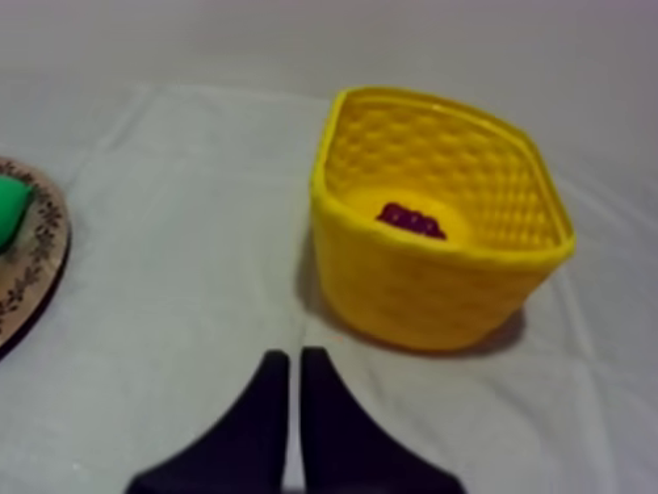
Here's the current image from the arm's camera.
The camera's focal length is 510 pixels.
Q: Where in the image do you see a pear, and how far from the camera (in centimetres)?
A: I don't see a pear.
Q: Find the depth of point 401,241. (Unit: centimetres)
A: Close to 27.6 centimeters.
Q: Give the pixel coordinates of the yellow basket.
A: 439,289
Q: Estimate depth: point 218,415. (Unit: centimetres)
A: I'd say 28.7 centimeters.
